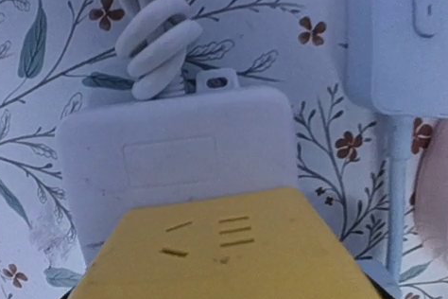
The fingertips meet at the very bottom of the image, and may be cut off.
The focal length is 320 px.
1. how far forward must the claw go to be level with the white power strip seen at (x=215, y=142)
2.1 cm
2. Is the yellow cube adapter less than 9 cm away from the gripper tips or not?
yes
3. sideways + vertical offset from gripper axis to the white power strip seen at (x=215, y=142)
0.4 cm to the left; 4.1 cm up
